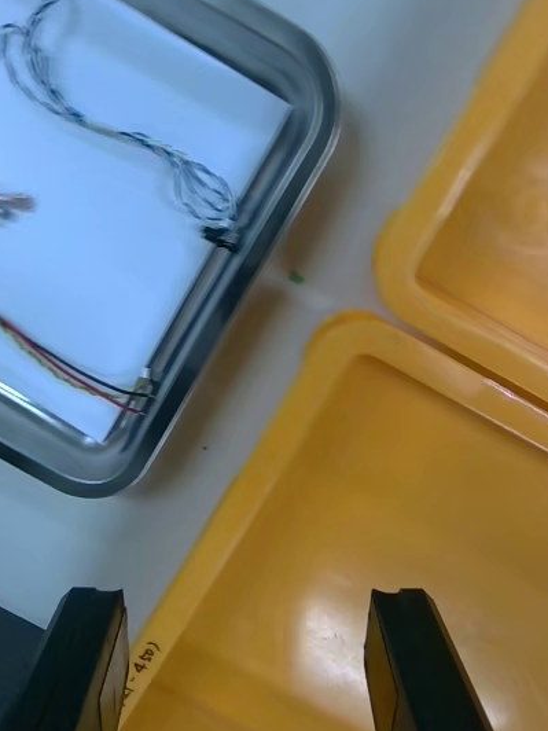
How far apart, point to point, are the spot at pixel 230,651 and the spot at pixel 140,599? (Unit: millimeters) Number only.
66

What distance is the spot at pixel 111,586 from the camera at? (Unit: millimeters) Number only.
348

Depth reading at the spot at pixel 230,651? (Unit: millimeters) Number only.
351

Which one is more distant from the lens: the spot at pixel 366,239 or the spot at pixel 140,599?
spot at pixel 140,599

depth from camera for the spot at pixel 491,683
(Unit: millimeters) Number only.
348

